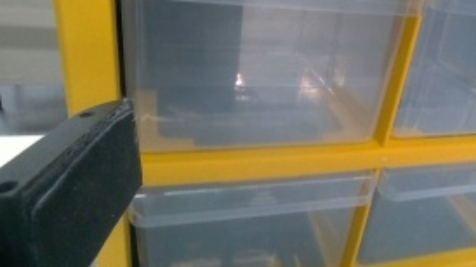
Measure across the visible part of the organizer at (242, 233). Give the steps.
Actual span ≈ 11.2 cm
Edge pixels: (138, 242), (349, 226)
Span in pixels = √((349 − 138)² + (242 − 226)²) = 212 px
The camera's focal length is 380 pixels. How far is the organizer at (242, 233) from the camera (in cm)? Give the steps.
Distance from the camera = focal length × actual span / span in pixels = 380 × 11.2 / 212 = 20.1 cm
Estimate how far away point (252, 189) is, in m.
0.173
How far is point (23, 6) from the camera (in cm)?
122.3
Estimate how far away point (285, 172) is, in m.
0.173
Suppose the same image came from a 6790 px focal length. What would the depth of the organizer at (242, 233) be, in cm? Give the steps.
Distance from the camera = focal length × actual span / span in pixels = 6790 × 11.2 / 212 = 358.7 cm
